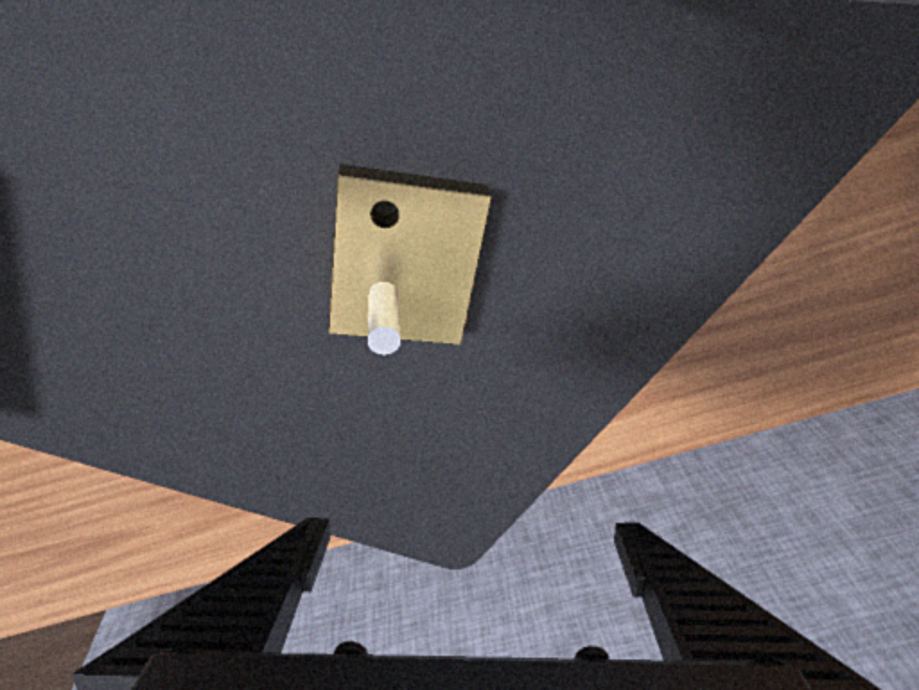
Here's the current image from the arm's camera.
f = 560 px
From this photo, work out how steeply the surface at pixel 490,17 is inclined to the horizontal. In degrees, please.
Approx. 0°.

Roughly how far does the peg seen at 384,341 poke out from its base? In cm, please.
Approx. 4 cm.

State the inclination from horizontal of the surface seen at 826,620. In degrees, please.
Approx. 90°.

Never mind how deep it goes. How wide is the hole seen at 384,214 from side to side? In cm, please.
Approx. 1 cm.

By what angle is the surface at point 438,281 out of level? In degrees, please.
Approx. 0°.

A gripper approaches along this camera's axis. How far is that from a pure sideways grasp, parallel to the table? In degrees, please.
Approx. 56°.

